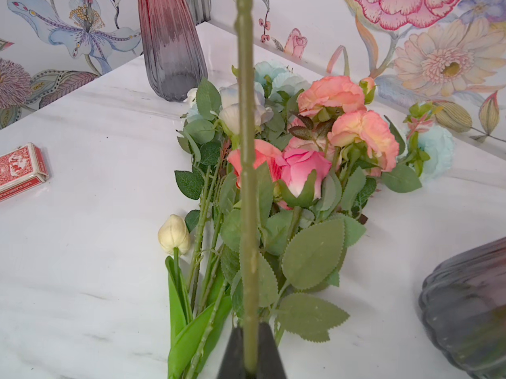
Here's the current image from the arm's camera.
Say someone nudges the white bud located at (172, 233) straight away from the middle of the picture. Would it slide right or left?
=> left
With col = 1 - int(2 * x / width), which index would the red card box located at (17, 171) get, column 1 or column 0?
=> column 1
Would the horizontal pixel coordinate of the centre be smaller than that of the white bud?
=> no
